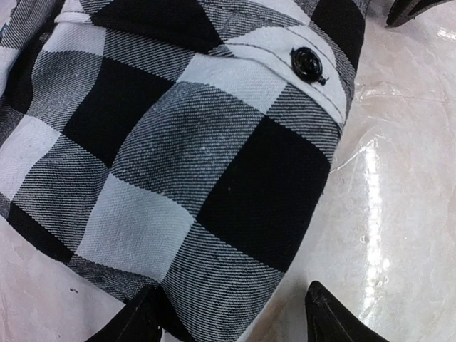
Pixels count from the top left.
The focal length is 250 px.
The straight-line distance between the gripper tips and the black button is 0.09 m.
